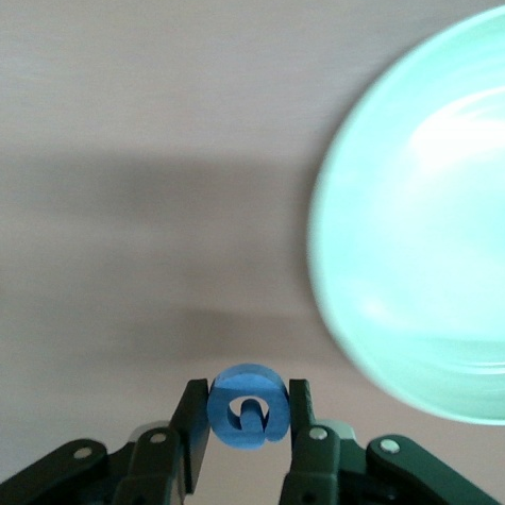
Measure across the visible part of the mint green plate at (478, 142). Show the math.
Real span ~ 18.9 cm
Opposite edges: (460, 24), (460, 419)
Span in the image = 419 - 24 = 395 px
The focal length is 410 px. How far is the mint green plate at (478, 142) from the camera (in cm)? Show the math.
Depth = focal length * real span / span in the image = 410 * 18.9 / 395 = 19.6 cm
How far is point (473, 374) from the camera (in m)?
0.223
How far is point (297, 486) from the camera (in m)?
0.088
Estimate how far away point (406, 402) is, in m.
0.238
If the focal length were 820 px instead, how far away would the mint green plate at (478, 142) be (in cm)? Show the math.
Depth = focal length * real span / span in the image = 820 * 18.9 / 395 = 39.2 cm
